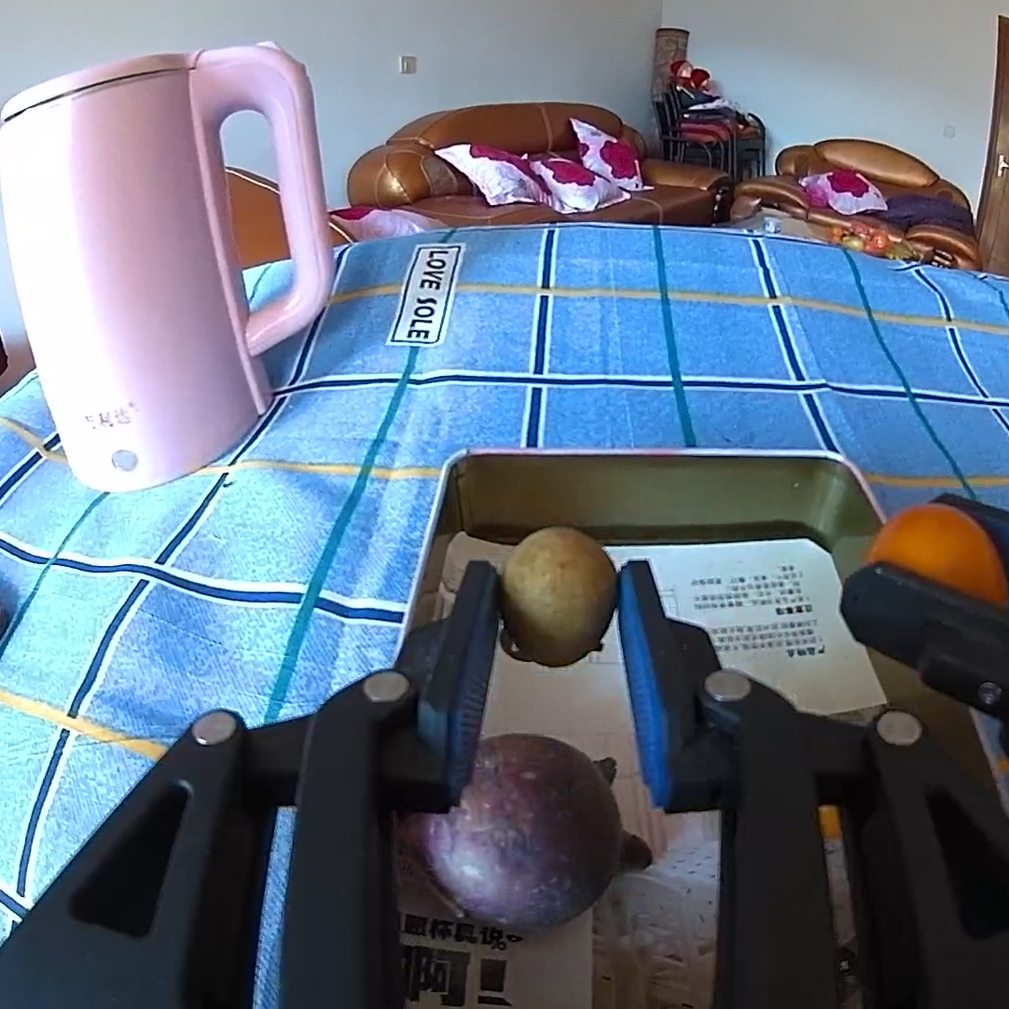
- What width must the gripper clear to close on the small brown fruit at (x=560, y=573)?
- It measures about 0.022 m.
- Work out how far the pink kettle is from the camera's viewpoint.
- Roughly 0.224 m.
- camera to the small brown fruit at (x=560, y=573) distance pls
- The camera is 0.111 m from the small brown fruit at (x=560, y=573).
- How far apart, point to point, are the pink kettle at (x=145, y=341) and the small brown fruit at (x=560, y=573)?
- Roughly 0.243 m.
